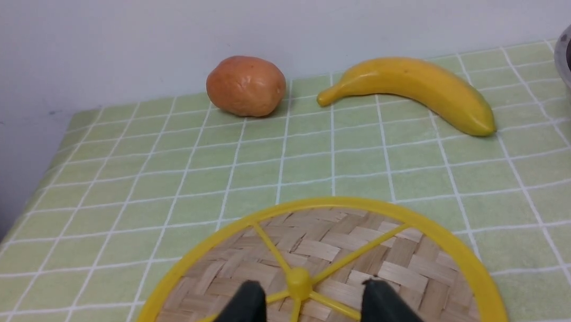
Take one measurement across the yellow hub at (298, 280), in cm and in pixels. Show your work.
Physical size ≈ 1.9 cm
Opposite edges: (296, 267), (303, 300)
Size in pixels = √((303 − 296)² + (300 − 267)²) = 34 px
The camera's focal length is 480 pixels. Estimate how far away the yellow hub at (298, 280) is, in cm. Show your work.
Distance from the camera = focal length × physical size ÷ size in pixels = 480 × 1.9 ÷ 34 = 26.8 cm
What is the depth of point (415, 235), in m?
0.306
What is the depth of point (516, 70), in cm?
45.1
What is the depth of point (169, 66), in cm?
51.9
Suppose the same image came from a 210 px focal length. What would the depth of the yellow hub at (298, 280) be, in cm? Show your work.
Distance from the camera = focal length × physical size ÷ size in pixels = 210 × 1.9 ÷ 34 = 11.7 cm
